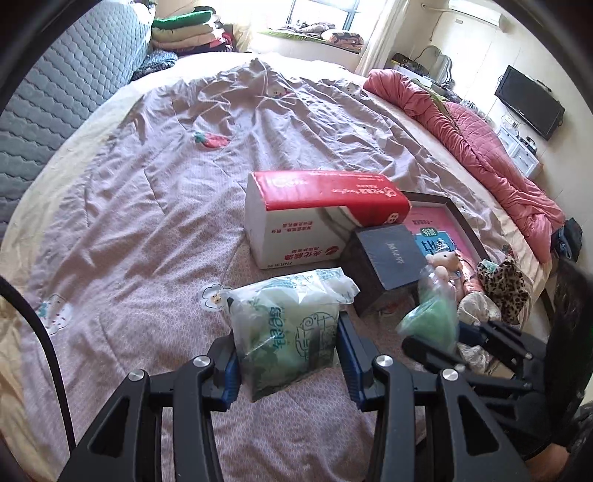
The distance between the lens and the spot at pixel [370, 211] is 22.4cm.
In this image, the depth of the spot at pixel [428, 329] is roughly 13.5cm.
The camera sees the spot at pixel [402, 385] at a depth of 6.2cm.
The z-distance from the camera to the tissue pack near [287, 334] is 9.7cm.
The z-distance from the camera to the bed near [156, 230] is 22.9cm.
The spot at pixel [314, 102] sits 56.1cm from the camera.
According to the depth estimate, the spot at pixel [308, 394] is 18.0cm from the camera.
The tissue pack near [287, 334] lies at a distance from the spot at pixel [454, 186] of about 63.3cm.
